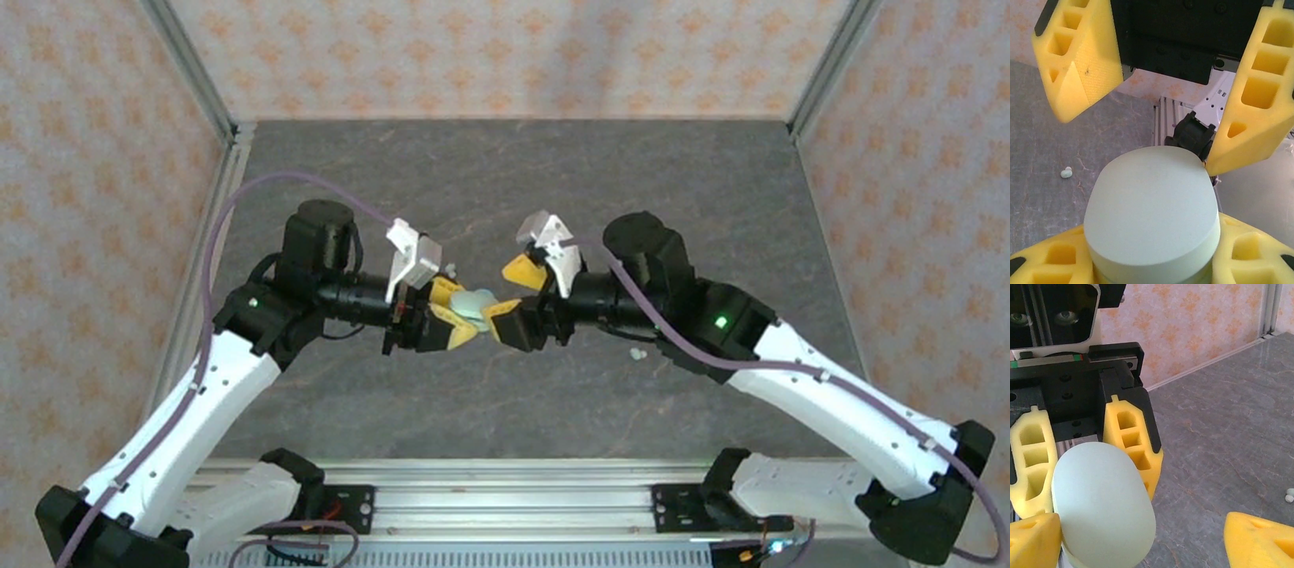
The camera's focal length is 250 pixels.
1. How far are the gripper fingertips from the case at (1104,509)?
18 millimetres
